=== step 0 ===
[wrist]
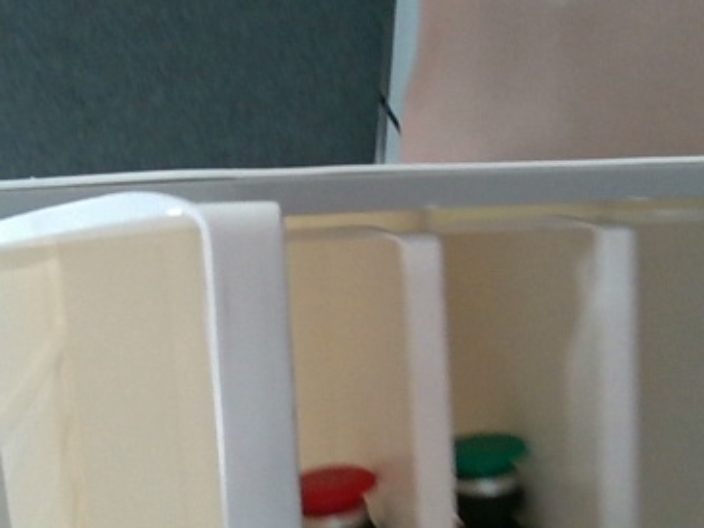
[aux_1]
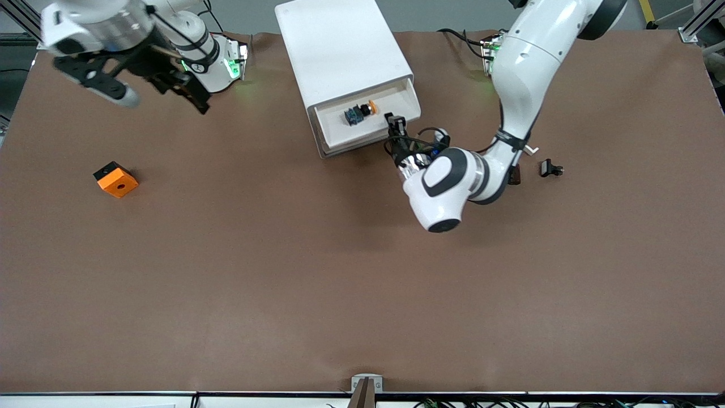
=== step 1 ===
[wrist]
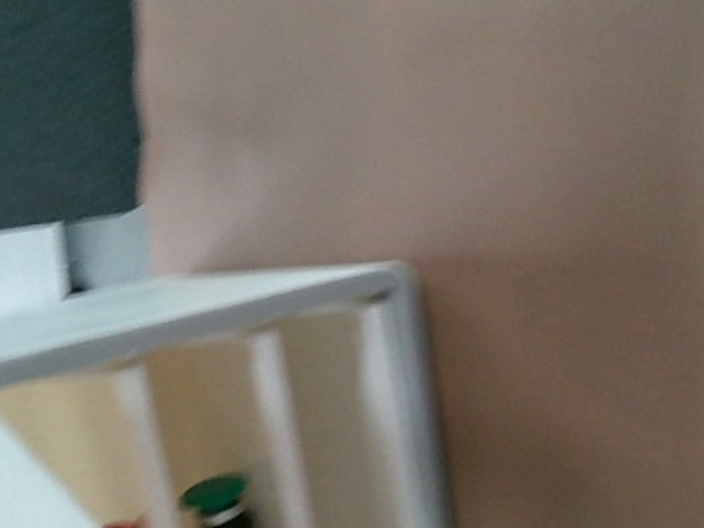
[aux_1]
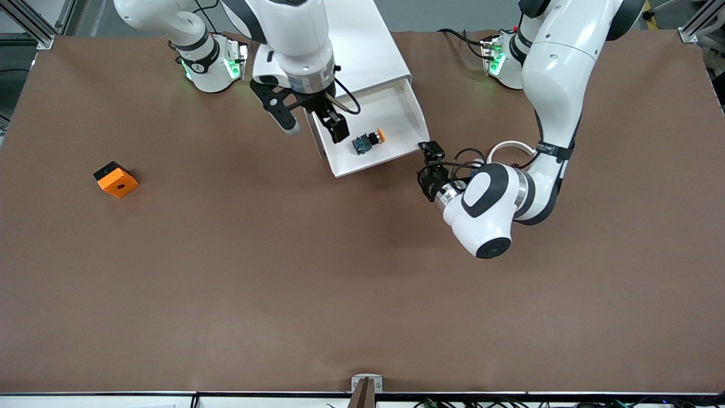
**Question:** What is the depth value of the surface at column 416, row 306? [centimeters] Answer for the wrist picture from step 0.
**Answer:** The depth is 22.7 centimeters.

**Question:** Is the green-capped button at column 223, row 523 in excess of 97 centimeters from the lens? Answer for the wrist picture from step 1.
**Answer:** No

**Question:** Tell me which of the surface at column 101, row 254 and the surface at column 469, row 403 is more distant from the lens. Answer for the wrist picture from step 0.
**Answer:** It's the surface at column 469, row 403.

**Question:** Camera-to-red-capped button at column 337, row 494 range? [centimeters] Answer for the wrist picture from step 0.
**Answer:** About 28.7 centimeters from the camera.

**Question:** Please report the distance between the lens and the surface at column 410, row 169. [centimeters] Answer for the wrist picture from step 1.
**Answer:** The camera is 38.6 centimeters from the surface at column 410, row 169.

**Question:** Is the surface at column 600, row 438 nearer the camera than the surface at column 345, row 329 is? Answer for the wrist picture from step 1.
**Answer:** Yes

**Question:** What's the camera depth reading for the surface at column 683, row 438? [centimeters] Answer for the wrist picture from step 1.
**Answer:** Its depth is about 27.5 centimeters.

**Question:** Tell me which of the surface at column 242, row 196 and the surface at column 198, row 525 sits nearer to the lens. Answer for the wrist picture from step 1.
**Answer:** The surface at column 198, row 525, by the look of it.

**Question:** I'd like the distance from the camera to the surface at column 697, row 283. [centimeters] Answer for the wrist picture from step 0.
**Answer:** 28.8 centimeters or so.

